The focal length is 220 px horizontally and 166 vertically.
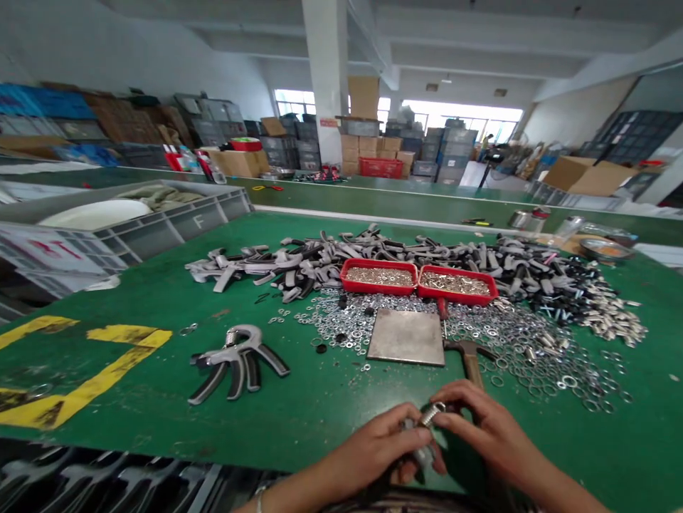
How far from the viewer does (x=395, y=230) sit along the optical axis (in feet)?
3.257

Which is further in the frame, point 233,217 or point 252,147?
point 252,147

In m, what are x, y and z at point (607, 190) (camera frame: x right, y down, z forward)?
(1.813, -0.622, 1.171)

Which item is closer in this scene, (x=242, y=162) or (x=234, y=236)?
(x=234, y=236)

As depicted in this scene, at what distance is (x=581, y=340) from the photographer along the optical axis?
15.11 inches

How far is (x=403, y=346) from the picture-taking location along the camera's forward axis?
16.44 inches

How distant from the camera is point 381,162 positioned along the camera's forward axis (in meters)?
3.512

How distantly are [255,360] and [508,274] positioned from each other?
720 mm

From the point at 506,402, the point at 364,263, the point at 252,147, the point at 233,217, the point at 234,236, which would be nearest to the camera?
the point at 506,402

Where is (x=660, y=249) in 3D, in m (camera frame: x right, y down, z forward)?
(1.454, -0.050, 0.707)

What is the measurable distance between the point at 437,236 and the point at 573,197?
127.9cm

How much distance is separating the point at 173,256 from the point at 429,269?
783 mm

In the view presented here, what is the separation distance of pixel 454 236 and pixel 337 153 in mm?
3856

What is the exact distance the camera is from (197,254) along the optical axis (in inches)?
32.48

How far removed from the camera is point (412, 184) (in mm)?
3919

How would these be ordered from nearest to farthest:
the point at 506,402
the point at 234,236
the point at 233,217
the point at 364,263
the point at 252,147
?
the point at 506,402
the point at 364,263
the point at 234,236
the point at 233,217
the point at 252,147

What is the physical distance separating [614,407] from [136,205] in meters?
1.426

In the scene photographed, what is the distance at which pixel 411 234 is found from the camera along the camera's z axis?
37.66 inches

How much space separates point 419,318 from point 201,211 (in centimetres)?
92.7

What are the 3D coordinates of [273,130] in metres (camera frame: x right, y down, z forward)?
(-1.071, -2.887, 4.340)

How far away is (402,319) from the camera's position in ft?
1.590

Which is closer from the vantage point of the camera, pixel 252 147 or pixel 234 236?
pixel 234 236

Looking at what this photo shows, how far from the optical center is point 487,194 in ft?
7.243
